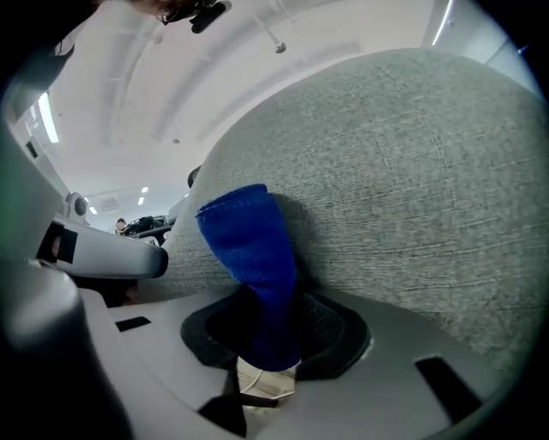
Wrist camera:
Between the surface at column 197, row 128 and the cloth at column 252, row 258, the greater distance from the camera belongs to the surface at column 197, row 128.
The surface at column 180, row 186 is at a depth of 425 centimetres.
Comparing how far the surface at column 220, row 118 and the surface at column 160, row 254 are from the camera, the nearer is the surface at column 160, row 254.
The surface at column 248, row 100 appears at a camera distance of 269 centimetres.
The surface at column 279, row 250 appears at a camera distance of 9 centimetres.
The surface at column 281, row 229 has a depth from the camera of 9 centimetres.
